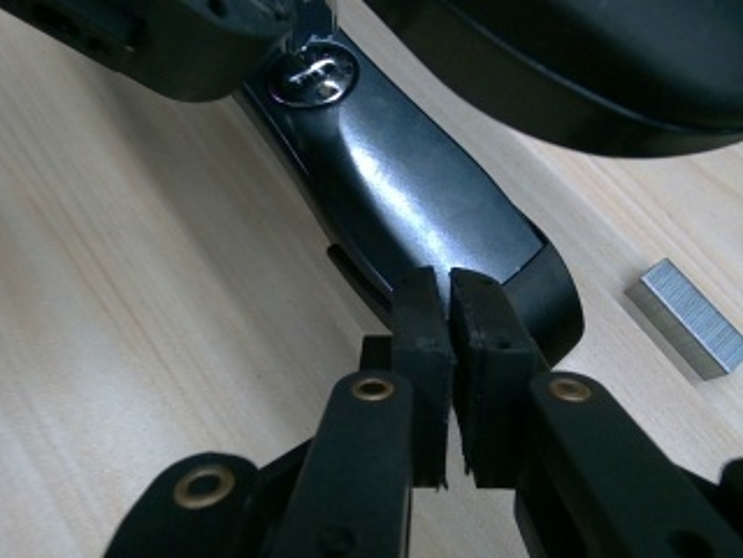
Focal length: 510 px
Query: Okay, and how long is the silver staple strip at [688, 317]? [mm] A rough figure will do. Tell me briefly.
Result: Maybe 34 mm.
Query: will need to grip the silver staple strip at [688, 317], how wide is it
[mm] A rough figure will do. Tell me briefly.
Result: Maybe 16 mm.
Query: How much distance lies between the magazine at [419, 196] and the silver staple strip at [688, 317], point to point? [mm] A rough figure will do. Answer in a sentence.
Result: They're about 82 mm apart.
